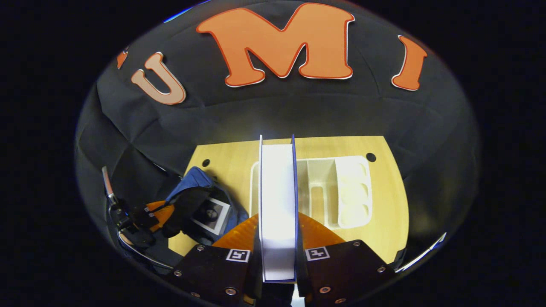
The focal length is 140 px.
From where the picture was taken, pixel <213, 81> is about 34.0 cm away.
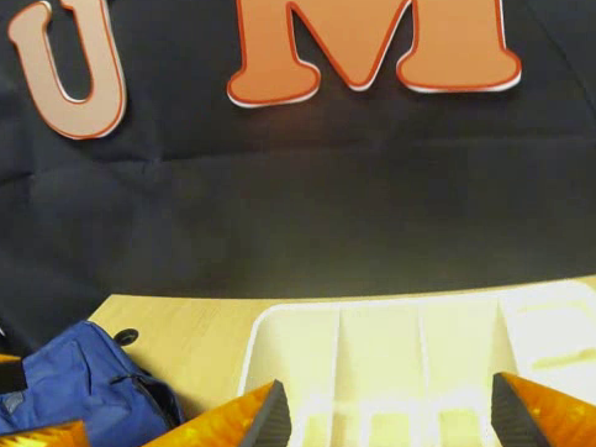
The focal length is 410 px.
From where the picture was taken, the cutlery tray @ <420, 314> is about 35.7 cm away.
